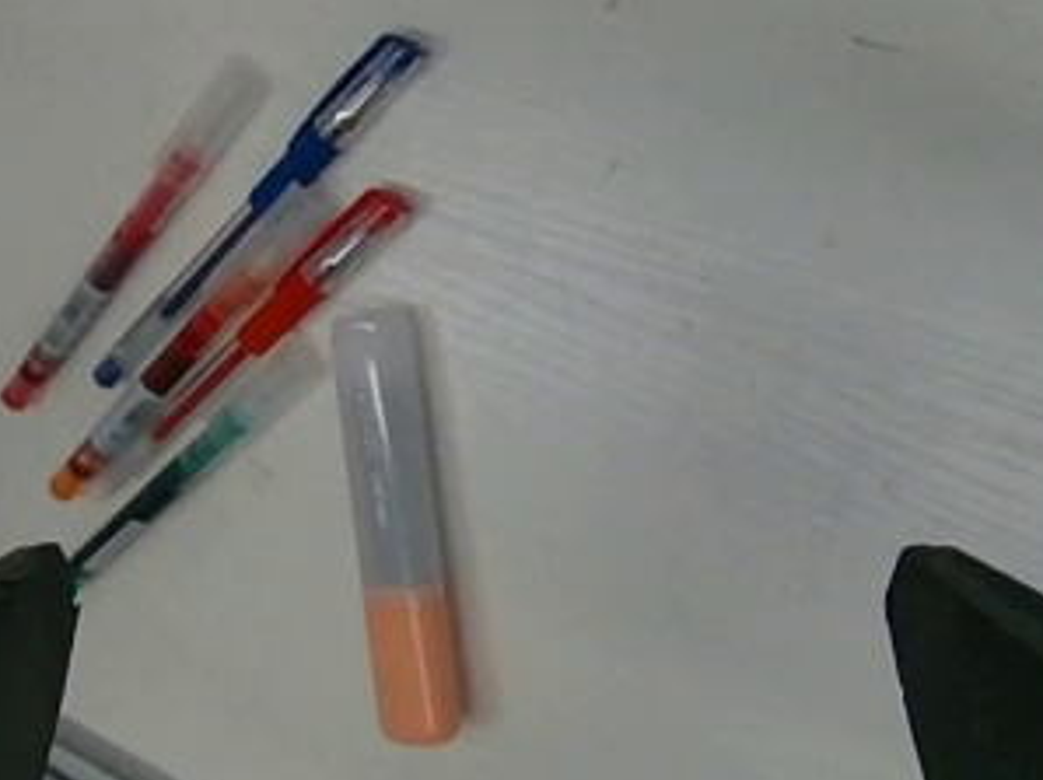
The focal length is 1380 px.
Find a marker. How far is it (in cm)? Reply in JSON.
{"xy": [232, 99], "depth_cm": 37.4}
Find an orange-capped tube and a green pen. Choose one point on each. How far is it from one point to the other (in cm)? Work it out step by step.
Orange-capped tube: pixel (379, 344), depth ≈ 36.4 cm
Green pen: pixel (271, 393), depth ≈ 38.6 cm
Gap in the image plane ≈ 3.5 cm
Depth gap = 38.6 - 36.4 = 2.2 cm
Total distance = √(gap in the image plane² + depth gap²) = √(3.5² + 2.2²) = 4.1 cm
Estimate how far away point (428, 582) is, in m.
0.366
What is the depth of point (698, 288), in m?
0.324
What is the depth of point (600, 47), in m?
0.324
